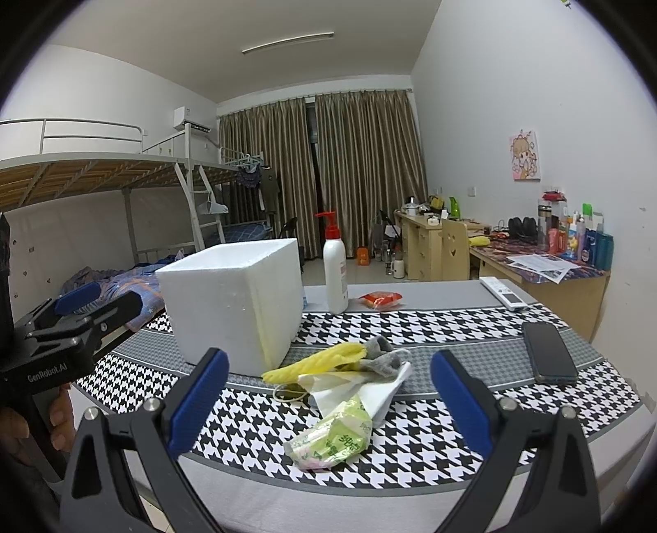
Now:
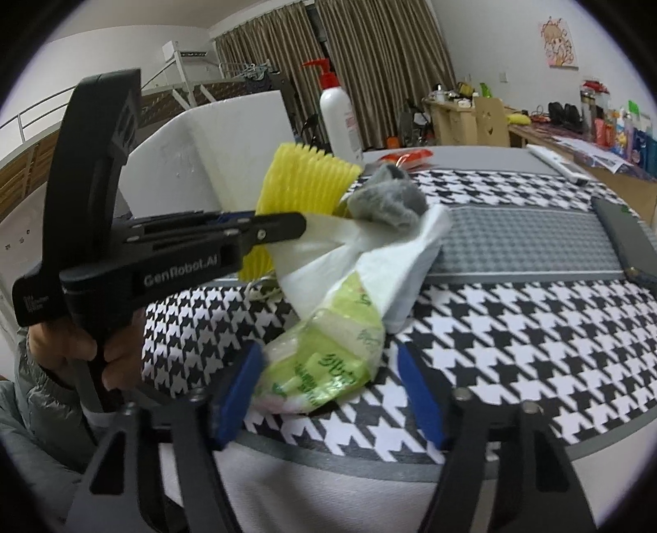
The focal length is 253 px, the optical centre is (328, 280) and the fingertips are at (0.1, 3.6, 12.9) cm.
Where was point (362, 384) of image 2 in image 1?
[360, 451]
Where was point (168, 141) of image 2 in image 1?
[225, 280]
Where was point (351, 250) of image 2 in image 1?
[352, 383]
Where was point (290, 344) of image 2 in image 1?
[321, 431]
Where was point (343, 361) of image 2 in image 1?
[352, 438]
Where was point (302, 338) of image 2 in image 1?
[330, 427]
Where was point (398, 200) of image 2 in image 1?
[389, 366]
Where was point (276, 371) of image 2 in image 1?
[315, 445]
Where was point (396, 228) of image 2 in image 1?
[385, 377]
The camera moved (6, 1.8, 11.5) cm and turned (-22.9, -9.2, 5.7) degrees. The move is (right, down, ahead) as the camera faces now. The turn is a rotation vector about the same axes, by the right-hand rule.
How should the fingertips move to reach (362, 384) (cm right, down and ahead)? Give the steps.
Same point in image 1: (360, 451)
Lens distortion: too large to triangulate
Estimated depth: about 11.5 cm
Right of the camera: about 1.7 cm
Down from the camera: about 5.1 cm
From the fingertips = (right, down, depth) - fingertips = (1.7, 5.1, 11.5) - (0.1, 3.6, 12.9) = (1.6, 1.5, -1.4) cm
Between the fingers? maybe
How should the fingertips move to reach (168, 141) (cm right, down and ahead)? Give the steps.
Same point in image 1: (225, 280)
Lens distortion: too large to triangulate
Estimated depth: about 16.2 cm
Right of the camera: about -13.9 cm
Down from the camera: about -12.1 cm
From the fingertips = (right, down, depth) - fingertips = (-13.9, -12.1, 16.2) - (0.1, 3.6, 12.9) = (-14.0, -15.7, 3.3) cm
Between the fingers? no
